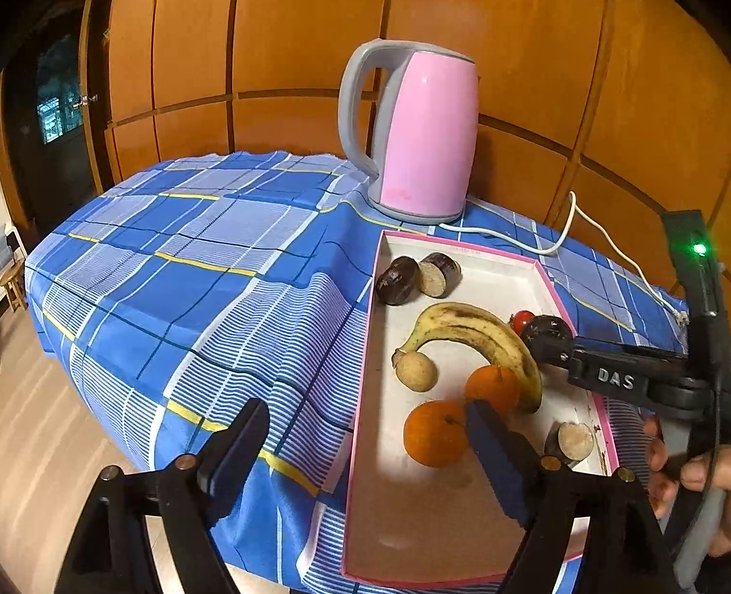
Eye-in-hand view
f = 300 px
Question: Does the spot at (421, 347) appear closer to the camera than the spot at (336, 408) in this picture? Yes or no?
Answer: No

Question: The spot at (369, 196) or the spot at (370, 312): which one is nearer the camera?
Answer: The closer one is the spot at (370, 312).

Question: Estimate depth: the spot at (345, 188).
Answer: Roughly 16.8 inches.

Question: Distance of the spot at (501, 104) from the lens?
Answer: Roughly 15.4 inches from the viewpoint.

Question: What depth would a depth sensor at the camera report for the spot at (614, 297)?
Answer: Roughly 13.4 inches.

